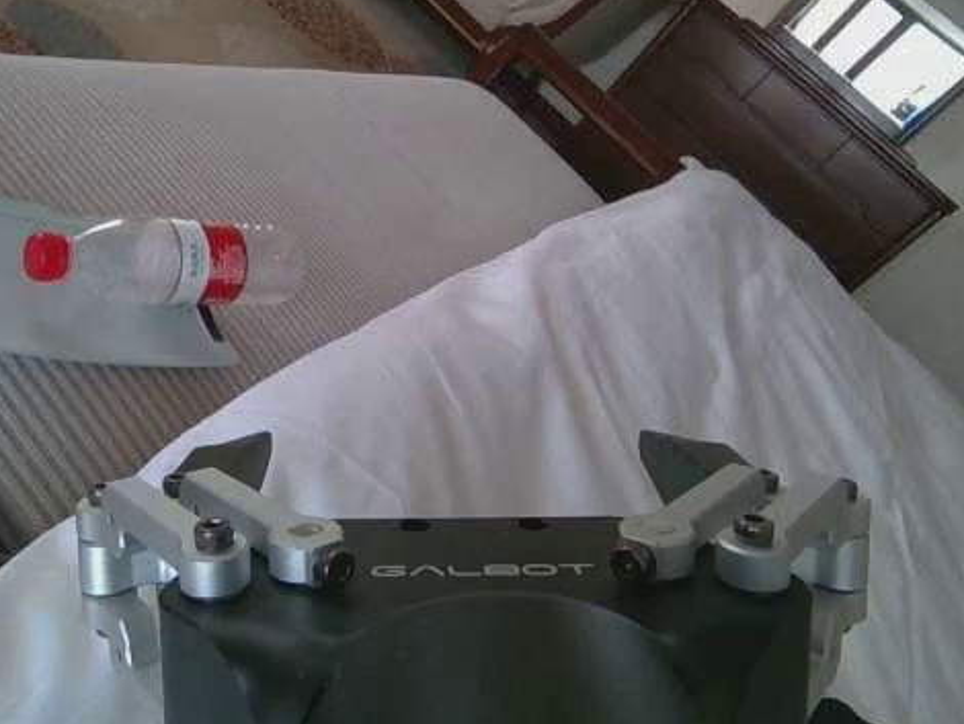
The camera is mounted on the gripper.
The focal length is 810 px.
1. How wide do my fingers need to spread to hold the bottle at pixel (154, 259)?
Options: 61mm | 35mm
61mm
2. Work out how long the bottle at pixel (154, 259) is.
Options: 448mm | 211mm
211mm
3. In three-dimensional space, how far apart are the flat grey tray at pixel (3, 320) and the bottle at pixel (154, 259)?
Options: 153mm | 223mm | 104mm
104mm
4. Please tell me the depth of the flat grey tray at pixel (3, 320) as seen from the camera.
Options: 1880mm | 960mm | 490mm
490mm
